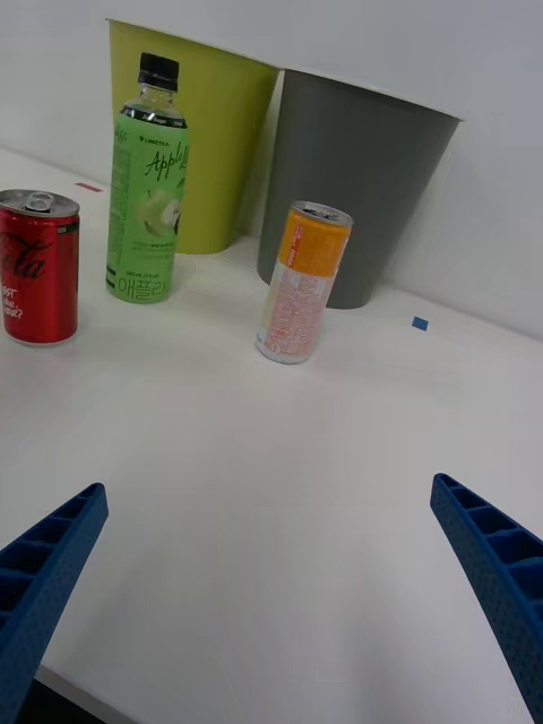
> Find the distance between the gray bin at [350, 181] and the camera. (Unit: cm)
It's about 45.1 cm away.
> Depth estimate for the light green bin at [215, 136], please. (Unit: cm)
The light green bin at [215, 136] sits about 49.7 cm away.
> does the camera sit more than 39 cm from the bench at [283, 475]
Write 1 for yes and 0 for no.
0
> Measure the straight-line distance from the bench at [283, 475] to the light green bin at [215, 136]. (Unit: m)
They're about 0.395 m apart.
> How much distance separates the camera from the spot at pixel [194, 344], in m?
It's about 0.397 m away.
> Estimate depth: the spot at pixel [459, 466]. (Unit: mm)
Maybe 342 mm.
